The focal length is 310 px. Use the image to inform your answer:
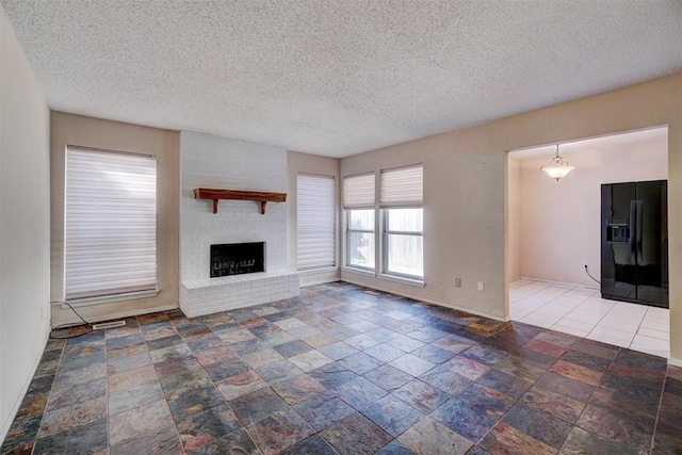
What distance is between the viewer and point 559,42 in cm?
226

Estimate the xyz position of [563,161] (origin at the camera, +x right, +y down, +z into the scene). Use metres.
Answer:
(3.88, -1.15, 5.50)

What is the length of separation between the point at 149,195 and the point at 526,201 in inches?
275

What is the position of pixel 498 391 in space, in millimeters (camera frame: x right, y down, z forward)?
(1196, 1249, 2395)

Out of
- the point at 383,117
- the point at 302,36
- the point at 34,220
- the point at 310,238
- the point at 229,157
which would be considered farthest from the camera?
the point at 310,238

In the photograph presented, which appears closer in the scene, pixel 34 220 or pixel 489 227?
pixel 34 220

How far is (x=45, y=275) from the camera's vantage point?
3361 millimetres

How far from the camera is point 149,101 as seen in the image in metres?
3.41

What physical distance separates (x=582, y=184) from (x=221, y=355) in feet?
21.5

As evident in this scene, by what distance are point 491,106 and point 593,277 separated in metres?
4.28

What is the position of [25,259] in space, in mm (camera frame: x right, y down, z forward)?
(-2533, 256, 2523)

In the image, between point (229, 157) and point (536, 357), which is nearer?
point (536, 357)

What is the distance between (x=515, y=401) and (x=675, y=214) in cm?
224

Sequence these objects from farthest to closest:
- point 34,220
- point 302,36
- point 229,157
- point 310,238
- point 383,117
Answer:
point 310,238, point 229,157, point 383,117, point 34,220, point 302,36

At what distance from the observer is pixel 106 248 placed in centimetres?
406

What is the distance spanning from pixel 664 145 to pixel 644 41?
3.78 m

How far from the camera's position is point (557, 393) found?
7.79ft

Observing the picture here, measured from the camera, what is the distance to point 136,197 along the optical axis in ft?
13.9

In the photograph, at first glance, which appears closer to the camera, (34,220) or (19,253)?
(19,253)

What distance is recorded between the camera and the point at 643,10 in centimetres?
194

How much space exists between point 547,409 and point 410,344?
4.27 ft

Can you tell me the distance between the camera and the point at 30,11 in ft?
6.40

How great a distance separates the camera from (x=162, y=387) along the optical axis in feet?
8.12
